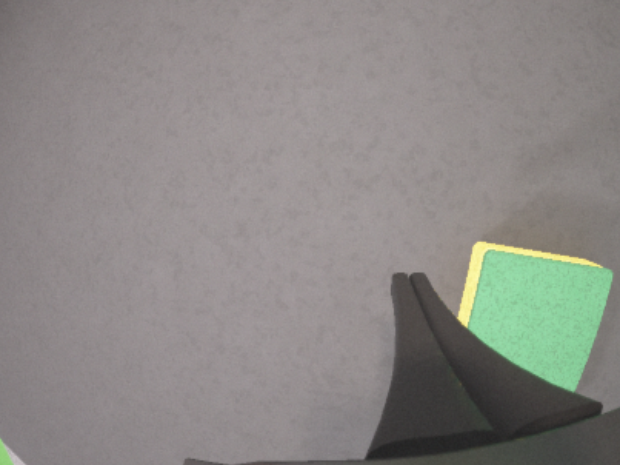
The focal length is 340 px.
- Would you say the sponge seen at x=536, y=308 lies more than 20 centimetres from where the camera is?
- No
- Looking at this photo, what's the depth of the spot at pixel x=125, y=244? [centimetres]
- Around 19.8 centimetres
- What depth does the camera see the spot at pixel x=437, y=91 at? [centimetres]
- Around 14.1 centimetres
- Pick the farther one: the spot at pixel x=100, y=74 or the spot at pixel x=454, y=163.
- The spot at pixel x=100, y=74
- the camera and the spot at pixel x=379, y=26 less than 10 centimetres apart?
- No
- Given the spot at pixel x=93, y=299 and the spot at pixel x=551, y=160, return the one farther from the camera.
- The spot at pixel x=93, y=299
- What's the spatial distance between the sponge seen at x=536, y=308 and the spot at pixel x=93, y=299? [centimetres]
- Around 27.3 centimetres
